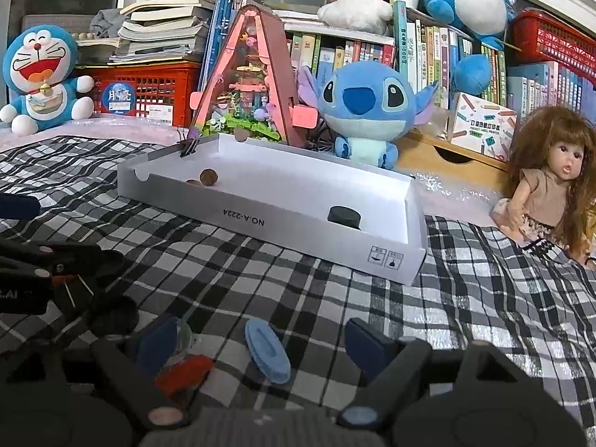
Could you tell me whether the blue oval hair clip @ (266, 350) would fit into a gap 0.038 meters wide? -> yes
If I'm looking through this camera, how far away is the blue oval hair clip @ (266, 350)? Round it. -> Somewhere near 17 centimeters.
